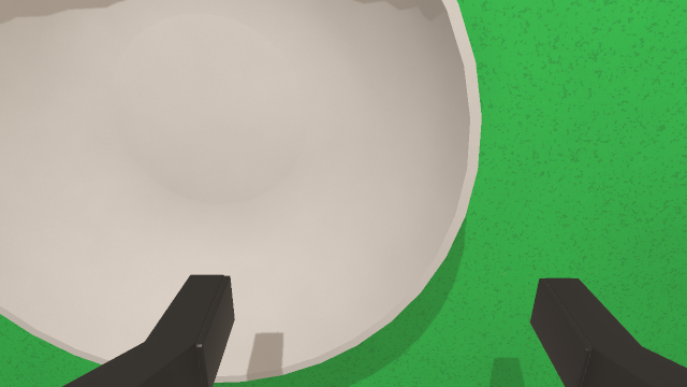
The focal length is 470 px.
<question>How much more depth does the spot at <627, 219> have than the spot at <35, 122>? (Unit: inches) Tell me briefly.</question>
<answer>Around 1.1 inches deeper.</answer>
<question>The bowl @ <231, 167> is how far from the camera? (Unit: inches) Tell me briefly.</question>
<answer>That's 6.9 inches.</answer>
<question>Looking at this photo, what's the depth of the spot at <642, 120>? (Unit: inches) Tell me briefly.</question>
<answer>The camera is 6.7 inches from the spot at <642, 120>.</answer>
<question>What's the camera's distance to the spot at <374, 303>? (Unit: inches) Tell me briefly.</question>
<answer>Estimated at 6.3 inches.</answer>
<question>Measure the straight-line distance from the spot at <374, 303> to the bowl @ <231, 167>. (Unit: inches) Tell me briefly.</question>
<answer>They're about 2.8 inches apart.</answer>
